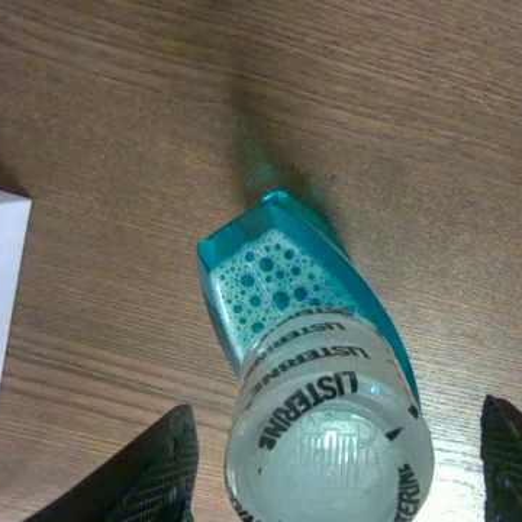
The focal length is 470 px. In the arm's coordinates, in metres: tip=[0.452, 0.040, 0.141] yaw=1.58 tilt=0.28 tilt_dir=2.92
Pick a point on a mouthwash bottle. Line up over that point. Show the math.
Mouthwash bottle: pixel (295, 313)
Going straight down, the gripper lands at: (319, 432)
Gap right in the image ≈ -0.005 m
Gap up in the image ≈ 0.024 m
Image right, in the arm's axes = (cos(yaw), sin(yaw)) = (cos(1.58), sin(1.58)) = (-0.009, 1.000)
Image up, in the arm's axes = (-sin(yaw), cos(yaw)) = (-1.000, -0.009)
Move = gap right · image right + gap up · image up = -0.005 · (-0.009, 1.000) + 0.024 · (-1.000, -0.009) = (-0.024, -0.005) m
Target = tip + move = (0.452, 0.040) + (-0.024, -0.005) = (0.428, 0.035) m
Distance to move = √((-0.024)² + (-0.005)²) = 0.025 m
Lined up to begin with (within 0.02 m)? 0.025 ≥ 0.02, so no
